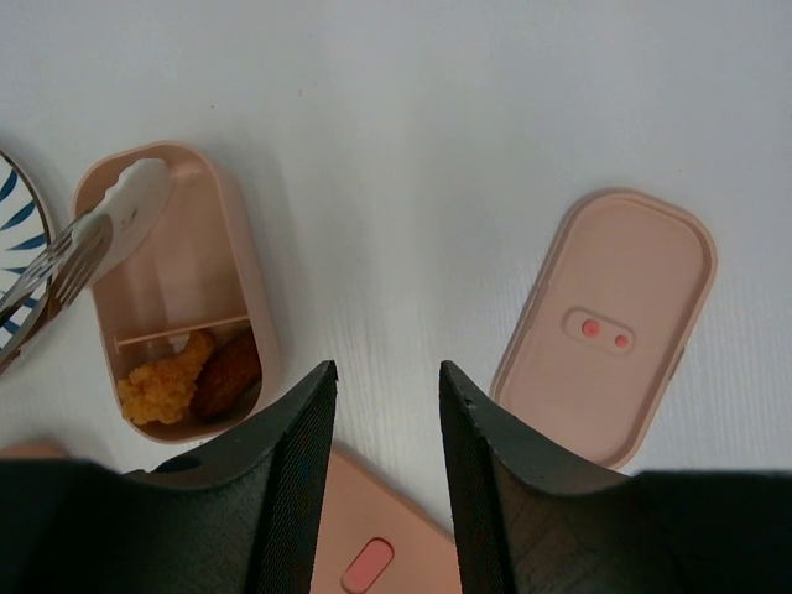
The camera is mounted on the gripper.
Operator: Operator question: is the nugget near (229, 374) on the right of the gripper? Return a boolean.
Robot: False
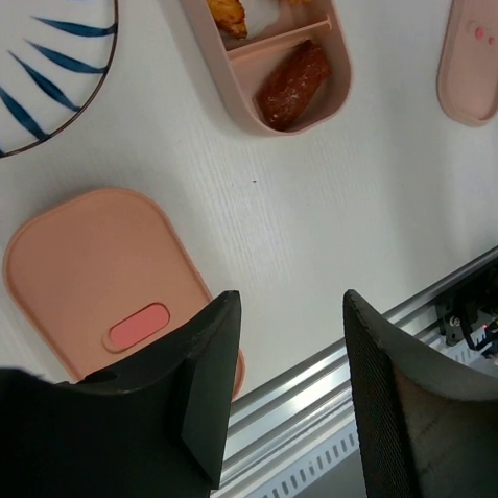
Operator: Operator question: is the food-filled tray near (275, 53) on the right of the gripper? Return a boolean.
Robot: False
